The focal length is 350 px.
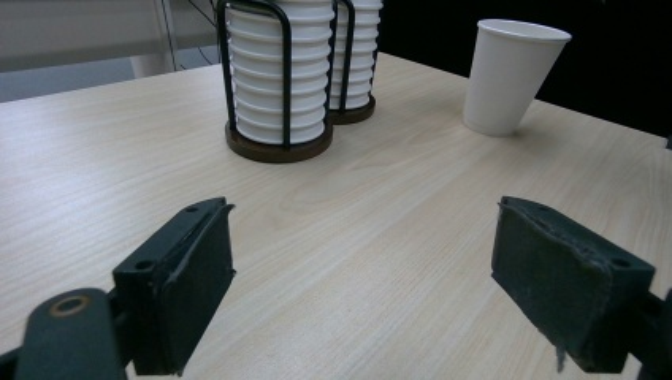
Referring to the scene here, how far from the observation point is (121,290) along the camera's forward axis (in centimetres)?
6.5

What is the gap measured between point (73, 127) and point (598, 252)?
41.2cm

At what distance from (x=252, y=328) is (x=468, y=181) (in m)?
0.225

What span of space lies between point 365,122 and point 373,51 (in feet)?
0.251

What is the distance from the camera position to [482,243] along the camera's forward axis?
248 mm

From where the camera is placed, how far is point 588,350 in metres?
0.070

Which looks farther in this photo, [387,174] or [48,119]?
[48,119]

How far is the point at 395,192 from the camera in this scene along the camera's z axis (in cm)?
28.9

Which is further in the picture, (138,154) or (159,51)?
(159,51)

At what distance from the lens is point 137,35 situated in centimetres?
147.9

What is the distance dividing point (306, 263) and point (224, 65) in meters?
0.187

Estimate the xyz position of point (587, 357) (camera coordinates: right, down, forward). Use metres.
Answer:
(0.052, 0.034, 0.070)

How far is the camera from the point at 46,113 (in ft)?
1.152

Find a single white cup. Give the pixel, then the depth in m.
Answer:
(511, 75), 0.343 m

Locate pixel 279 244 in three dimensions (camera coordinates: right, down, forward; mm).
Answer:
(-37, 36, 229)

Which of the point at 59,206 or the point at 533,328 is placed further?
the point at 59,206

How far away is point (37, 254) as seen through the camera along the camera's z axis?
20.6cm

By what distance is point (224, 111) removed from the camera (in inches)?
15.25
